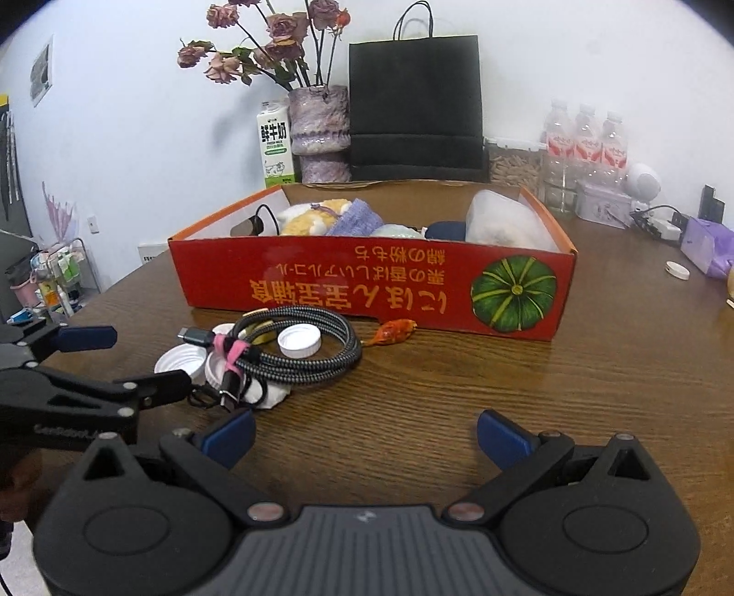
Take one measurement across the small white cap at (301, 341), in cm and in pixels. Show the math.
Physical span ≈ 3.1 cm
Edge pixels: (277, 341), (321, 341)
Span in the image = 321 - 277 = 44 px
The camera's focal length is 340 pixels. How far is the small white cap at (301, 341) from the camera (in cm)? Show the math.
Distance = focal length × physical span / span in the image = 340 × 3.1 / 44 = 24.0 cm
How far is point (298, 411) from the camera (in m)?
0.19
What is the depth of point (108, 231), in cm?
113.3
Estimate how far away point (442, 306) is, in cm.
22.9
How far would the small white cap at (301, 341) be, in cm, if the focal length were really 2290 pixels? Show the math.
Distance = focal length × physical span / span in the image = 2290 × 3.1 / 44 = 161.3 cm
